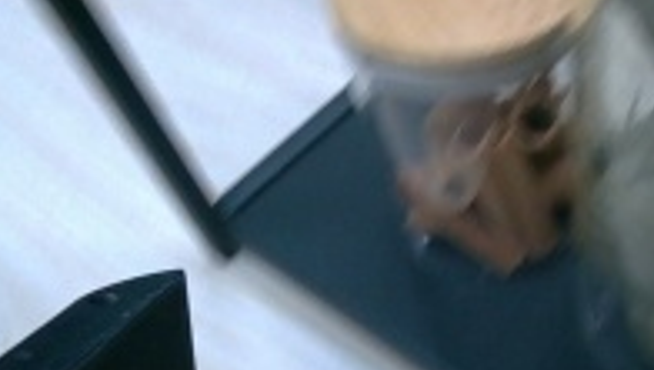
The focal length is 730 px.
**camera to the short jar at (475, 65) longer than camera to the rack post at (115, 65)?
(A) Yes
(B) No**
(B)

**camera to the point at (458, 228) longer than camera to the point at (288, 215)?
(A) No
(B) Yes**
(A)

**camera to the point at (465, 68) longer than camera to the point at (65, 75)?
(A) Yes
(B) No**
(B)

